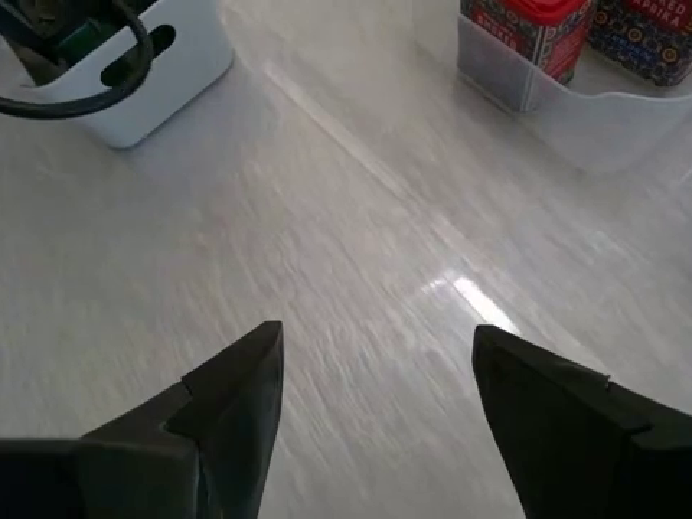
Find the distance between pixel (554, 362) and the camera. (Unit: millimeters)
84 millimeters.
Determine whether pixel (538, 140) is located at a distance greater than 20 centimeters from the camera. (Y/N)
Y.
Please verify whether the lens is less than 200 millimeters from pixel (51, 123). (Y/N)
N.
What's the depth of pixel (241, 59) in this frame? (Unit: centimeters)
38.1 centimeters.
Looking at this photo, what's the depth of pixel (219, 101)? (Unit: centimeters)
37.0 centimeters.
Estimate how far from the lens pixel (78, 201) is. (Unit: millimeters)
366 millimeters.
